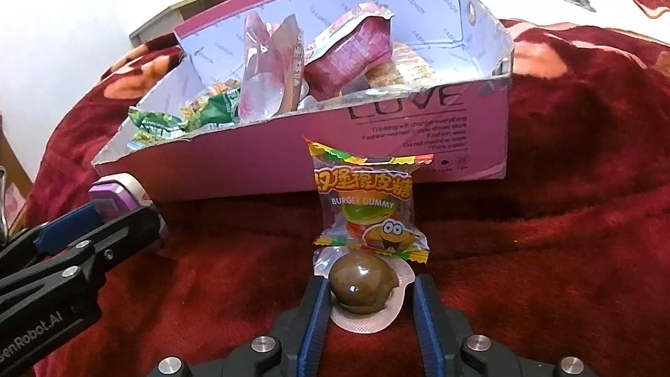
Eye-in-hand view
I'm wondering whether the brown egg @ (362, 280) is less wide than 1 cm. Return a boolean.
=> false
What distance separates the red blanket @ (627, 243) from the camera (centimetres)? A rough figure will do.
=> 9 cm
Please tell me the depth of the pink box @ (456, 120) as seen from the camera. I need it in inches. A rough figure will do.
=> 5 in
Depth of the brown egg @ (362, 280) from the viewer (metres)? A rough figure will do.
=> 0.11 m
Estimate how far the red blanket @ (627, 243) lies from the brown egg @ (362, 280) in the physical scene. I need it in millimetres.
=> 102 mm
